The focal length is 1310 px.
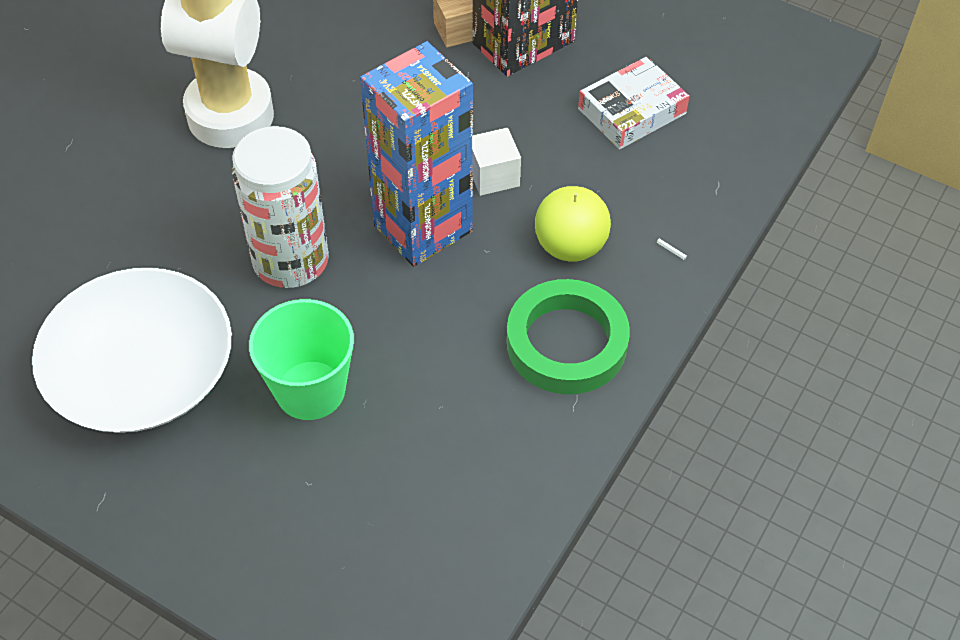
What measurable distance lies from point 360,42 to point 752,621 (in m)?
1.042

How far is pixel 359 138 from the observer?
1.343 meters

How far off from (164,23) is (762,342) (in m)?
1.288

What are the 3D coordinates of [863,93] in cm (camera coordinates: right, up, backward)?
(74.3, 43.9, -254.6)

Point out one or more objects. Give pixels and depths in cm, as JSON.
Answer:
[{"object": "block", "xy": [495, 162], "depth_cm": 127.0}]

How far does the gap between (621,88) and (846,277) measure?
107.6cm

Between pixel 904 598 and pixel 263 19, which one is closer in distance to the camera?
pixel 263 19

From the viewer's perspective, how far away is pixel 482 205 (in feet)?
4.244

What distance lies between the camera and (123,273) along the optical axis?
3.910ft

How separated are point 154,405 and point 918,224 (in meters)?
1.632

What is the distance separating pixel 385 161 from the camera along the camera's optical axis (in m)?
1.166

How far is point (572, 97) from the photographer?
1.379 m

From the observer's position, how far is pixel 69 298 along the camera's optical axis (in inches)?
46.28

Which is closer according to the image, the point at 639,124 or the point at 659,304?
the point at 659,304

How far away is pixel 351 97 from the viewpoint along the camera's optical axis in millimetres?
1376

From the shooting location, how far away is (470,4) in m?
1.399

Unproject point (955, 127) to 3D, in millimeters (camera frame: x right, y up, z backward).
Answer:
(833, 337, -2303)

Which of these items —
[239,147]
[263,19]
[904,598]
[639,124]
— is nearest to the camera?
[239,147]
